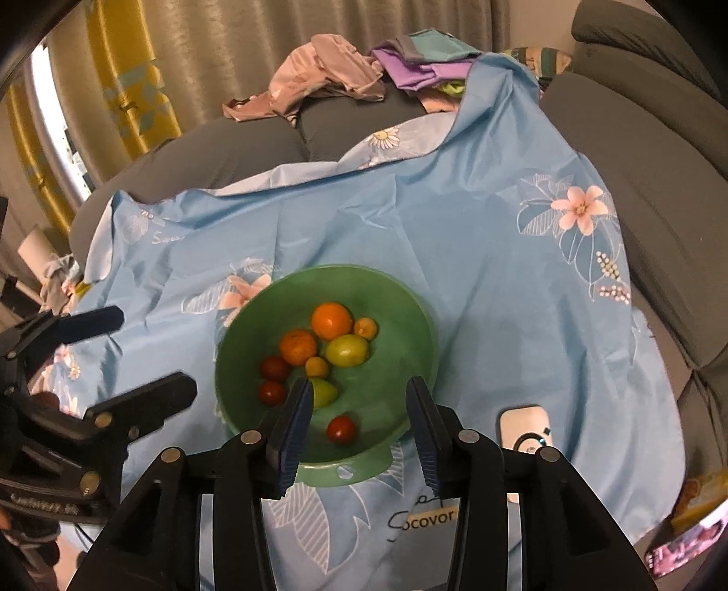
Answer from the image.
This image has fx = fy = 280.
<question>Moving the blue floral cloth at (478,208) away from the photo's centre by pulling: which side is the puller on, right or left?</question>
<answer>right</answer>
<question>Swinging the camera to the left, is the blue floral cloth at (478,208) lost from view later or earlier than the middle of the current shot?</question>
<answer>earlier</answer>
